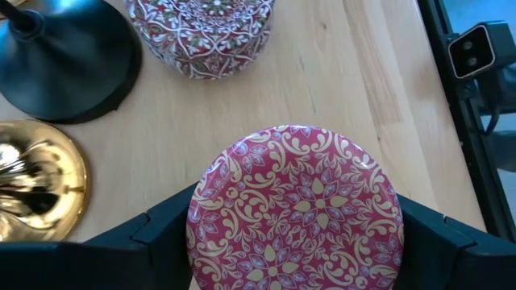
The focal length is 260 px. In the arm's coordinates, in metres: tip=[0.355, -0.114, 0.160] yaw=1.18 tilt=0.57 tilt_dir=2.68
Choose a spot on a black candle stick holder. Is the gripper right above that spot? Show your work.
Black candle stick holder: pixel (68, 64)
Spot straight below the gripper: (284, 192)
Offset right in the image: about -0.099 m
Offset up in the image: about 0.060 m
Image right, in the arm's axes = (cos(yaw), sin(yaw)) = (cos(1.18), sin(1.18)) = (0.381, 0.925)
Image up, in the arm's axes = (-sin(yaw), cos(yaw)) = (-0.925, 0.381)
Move = offset right * image right + offset up * image up = -0.099 * (0.381, 0.925) + 0.060 * (-0.925, 0.381) = (-0.093, -0.069) m
New position = tip + move = (0.355, -0.114) + (-0.093, -0.069) = (0.262, -0.183) m
Length of the move = sqrt((-0.093)^2 + (-0.069)^2) = 0.116 m
Lined up (within 0.02 m)? 0.116 >= 0.02, so no
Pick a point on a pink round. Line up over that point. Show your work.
Pink round: pixel (294, 205)
Spot straight below the gripper: (284, 192)
Offset right in the image: about -0.001 m
Offset up in the image: about -0.006 m
Image right, in the arm's axes = (cos(yaw), sin(yaw)) = (cos(1.18), sin(1.18)) = (0.381, 0.925)
Image up, in the arm's axes = (-sin(yaw), cos(yaw)) = (-0.925, 0.381)
Move = offset right * image right + offset up * image up = -0.001 * (0.381, 0.925) + (-0.006) * (-0.925, 0.381) = (0.005, -0.003) m
New position = tip + move = (0.355, -0.114) + (0.005, -0.003) = (0.360, -0.117) m
Length of the move = sqrt(0.005^2 + (-0.003)^2) = 0.006 m
Lined up before moving (within 0.02 m)? 0.006 < 0.02, so yes
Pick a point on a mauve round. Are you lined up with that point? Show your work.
Mauve round: pixel (202, 36)
Spot straight below the gripper: (284, 192)
Offset right in the image: about -0.033 m
Offset up in the image: about 0.060 m
Image right, in the arm's axes = (cos(yaw), sin(yaw)) = (cos(1.18), sin(1.18)) = (0.381, 0.925)
Image up, in the arm's axes = (-sin(yaw), cos(yaw)) = (-0.925, 0.381)
Move = offset right * image right + offset up * image up = -0.033 * (0.381, 0.925) + 0.060 * (-0.925, 0.381) = (-0.068, -0.008) m
New position = tip + move = (0.355, -0.114) + (-0.068, -0.008) = (0.287, -0.122) m
Length of the move = sqrt((-0.068)^2 + (-0.008)^2) = 0.068 m
Lined up (within 0.02 m)? 0.068 >= 0.02, so no
